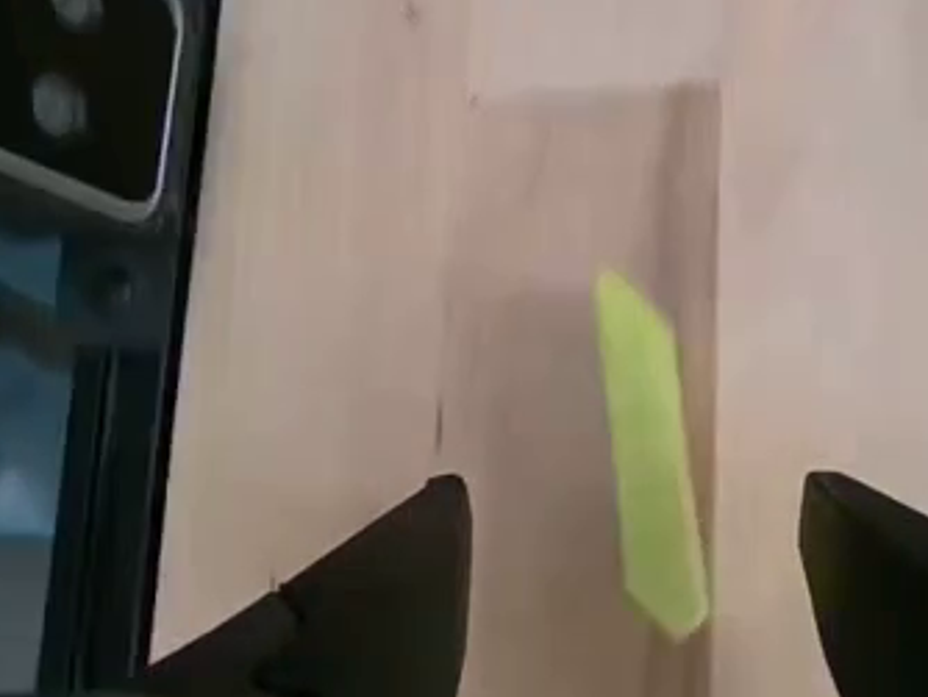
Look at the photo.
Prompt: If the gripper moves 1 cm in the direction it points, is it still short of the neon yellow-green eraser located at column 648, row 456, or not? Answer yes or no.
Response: yes

